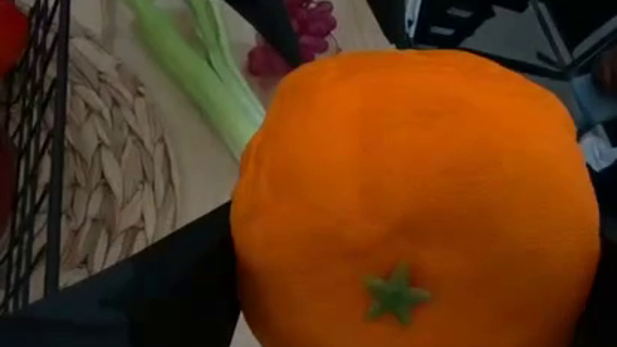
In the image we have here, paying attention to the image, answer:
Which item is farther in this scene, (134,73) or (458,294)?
(134,73)

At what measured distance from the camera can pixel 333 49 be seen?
0.541 metres

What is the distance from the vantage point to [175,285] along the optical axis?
7.3 centimetres

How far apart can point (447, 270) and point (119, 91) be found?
0.376m

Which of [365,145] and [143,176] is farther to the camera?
[143,176]

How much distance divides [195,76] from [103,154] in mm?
96

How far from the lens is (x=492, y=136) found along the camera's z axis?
0.074 meters

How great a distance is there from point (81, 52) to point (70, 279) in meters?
0.182

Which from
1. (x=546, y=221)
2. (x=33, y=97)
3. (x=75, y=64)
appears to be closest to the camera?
(x=546, y=221)

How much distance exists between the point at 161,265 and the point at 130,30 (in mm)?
416

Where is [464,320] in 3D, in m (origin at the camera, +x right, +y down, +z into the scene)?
(0.026, 0.025, 0.079)

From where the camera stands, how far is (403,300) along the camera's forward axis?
0.079m

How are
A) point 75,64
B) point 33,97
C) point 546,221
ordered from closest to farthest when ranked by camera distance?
point 546,221 → point 33,97 → point 75,64

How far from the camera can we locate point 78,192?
0.356 meters

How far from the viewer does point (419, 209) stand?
0.075 metres

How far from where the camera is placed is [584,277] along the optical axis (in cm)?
7.8

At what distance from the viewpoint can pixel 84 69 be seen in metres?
0.397

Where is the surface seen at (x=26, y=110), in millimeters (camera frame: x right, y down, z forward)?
(-193, -44, 351)

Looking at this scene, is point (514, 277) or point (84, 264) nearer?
point (514, 277)

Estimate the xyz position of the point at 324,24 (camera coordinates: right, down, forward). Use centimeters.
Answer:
(1.7, -15.3, 48.8)

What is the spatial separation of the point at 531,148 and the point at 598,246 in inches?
0.89

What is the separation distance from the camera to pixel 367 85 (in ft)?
0.268
